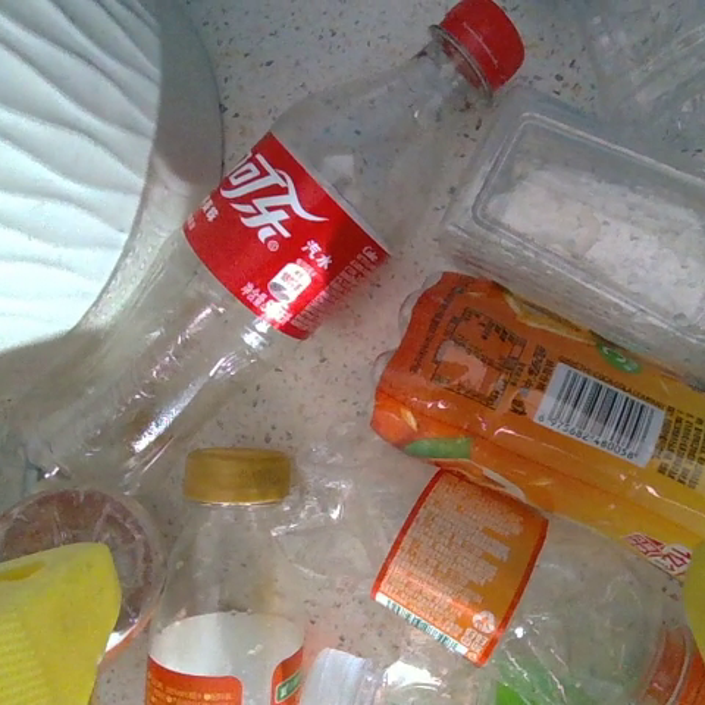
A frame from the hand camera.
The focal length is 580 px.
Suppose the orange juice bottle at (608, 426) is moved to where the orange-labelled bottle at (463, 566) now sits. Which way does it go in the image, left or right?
left
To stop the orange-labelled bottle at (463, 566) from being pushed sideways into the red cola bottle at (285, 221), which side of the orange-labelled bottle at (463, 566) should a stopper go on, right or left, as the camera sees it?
left
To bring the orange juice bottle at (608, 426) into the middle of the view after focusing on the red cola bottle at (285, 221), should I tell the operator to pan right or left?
right
